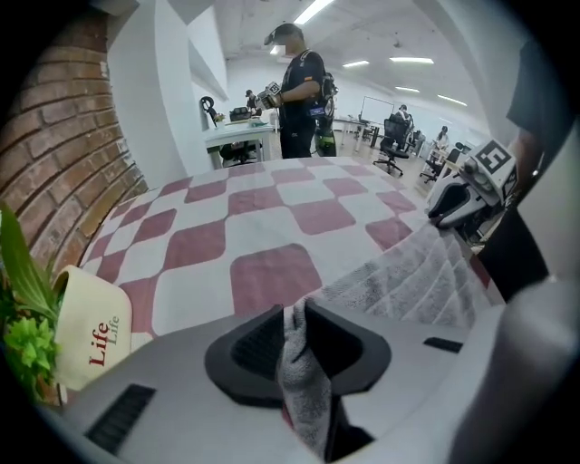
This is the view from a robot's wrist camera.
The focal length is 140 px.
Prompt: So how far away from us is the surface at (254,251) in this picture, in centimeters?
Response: Maybe 15.0 cm.

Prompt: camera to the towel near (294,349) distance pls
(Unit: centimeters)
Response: Looks like 10.4 cm.

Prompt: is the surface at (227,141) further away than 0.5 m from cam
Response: yes

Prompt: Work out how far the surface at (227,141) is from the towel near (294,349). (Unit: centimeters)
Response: It's about 112.9 cm.

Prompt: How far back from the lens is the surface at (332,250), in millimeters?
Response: 153 mm or so.

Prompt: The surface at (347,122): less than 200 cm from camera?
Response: no

